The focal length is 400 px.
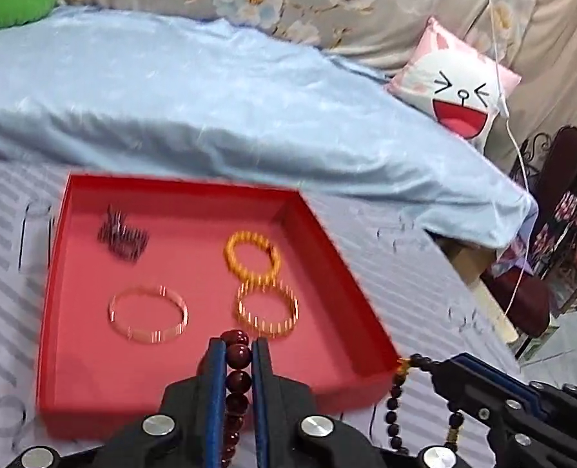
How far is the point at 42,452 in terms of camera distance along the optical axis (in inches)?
2.29

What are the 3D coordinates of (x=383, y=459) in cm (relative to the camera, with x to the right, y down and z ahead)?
(2.1, 4.6, 7.1)

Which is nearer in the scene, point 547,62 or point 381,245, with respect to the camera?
point 381,245

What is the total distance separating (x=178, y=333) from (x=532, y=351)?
6.117 ft

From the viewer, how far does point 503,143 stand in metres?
1.327

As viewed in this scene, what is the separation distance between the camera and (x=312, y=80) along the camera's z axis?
984mm

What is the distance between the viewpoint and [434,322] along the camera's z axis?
39.6 cm

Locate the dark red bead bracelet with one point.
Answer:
[237,394]

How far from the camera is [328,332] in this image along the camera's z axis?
337mm

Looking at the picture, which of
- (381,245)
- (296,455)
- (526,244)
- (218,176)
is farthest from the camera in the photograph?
(526,244)

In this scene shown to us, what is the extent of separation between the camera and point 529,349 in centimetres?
154.1

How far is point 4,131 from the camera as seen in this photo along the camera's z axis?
0.420 meters

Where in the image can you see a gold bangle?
(265, 309)

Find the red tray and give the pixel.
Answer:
(135, 376)

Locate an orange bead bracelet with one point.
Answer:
(252, 253)

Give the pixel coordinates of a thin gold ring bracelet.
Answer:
(147, 314)

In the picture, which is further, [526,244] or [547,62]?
[547,62]

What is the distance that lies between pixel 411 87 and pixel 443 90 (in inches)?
4.13

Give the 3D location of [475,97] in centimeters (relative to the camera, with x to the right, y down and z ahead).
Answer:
(60.6, -43.2, 111.4)

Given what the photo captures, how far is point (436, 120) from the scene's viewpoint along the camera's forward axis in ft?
3.835

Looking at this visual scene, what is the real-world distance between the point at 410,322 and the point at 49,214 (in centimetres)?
38.0

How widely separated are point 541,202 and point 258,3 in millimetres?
1279
